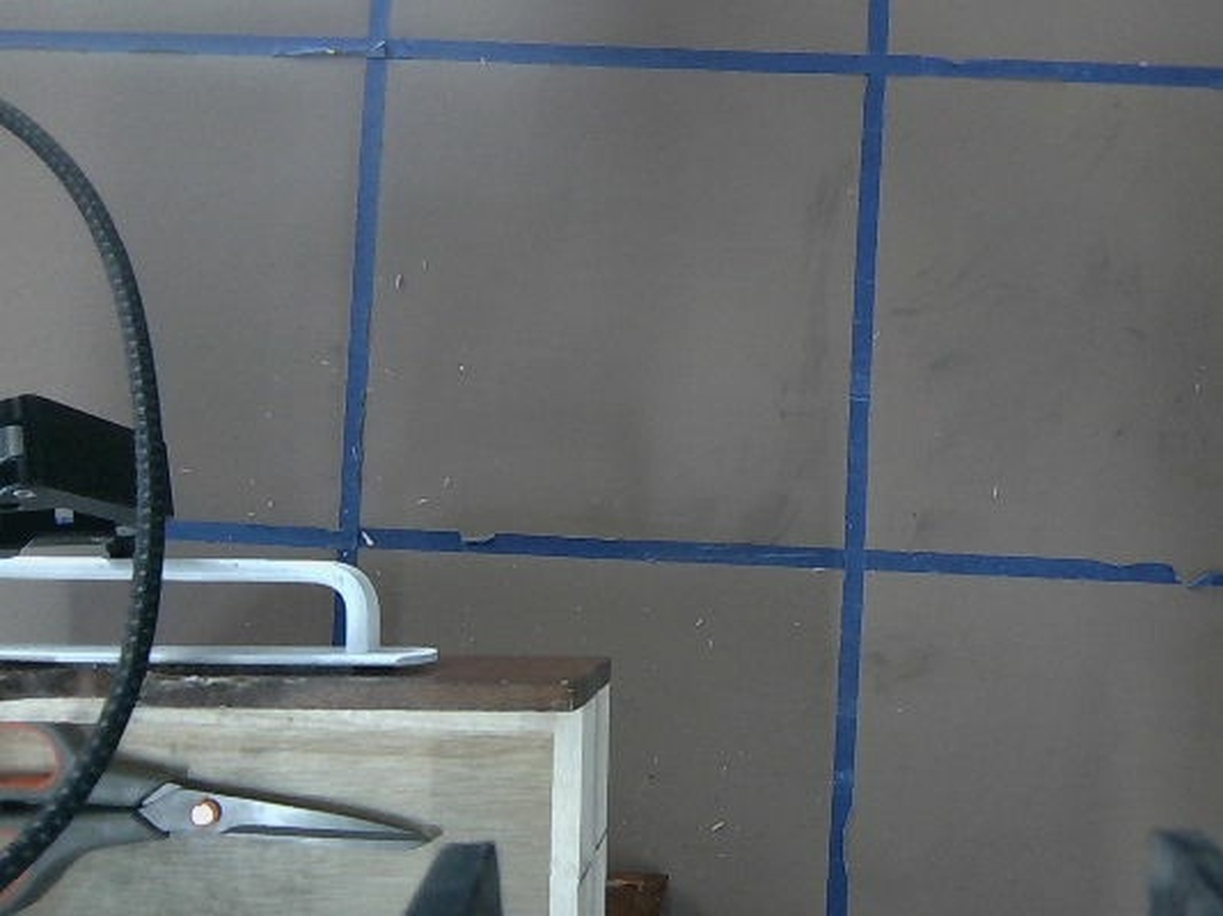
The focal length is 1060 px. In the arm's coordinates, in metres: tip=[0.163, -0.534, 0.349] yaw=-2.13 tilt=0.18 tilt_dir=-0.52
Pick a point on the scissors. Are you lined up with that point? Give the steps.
Scissors: at (140, 802)
Where the gripper would land: (776, 656)
Gap right in the image ≈ -0.226 m
Gap up in the image ≈ -0.035 m
Image right, in the arm's axes = (cos(yaw), sin(yaw)) = (cos(-2.13), sin(-2.13)) = (-0.531, -0.848)
Image up, in the arm's axes = (-sin(yaw), cos(yaw)) = (0.848, -0.531)
Move = gap right · image right + gap up · image up = -0.226 · (-0.531, -0.848) + (-0.035) · (0.848, -0.531) = (0.090, 0.210) m
Target = tip + move = (0.163, -0.534) + (0.090, 0.210) = (0.253, -0.324) m
Distance to move = √(0.090² + 0.210²) = 0.228 m
Lined up (within 0.02 m)? 0.228 ≥ 0.02, so no
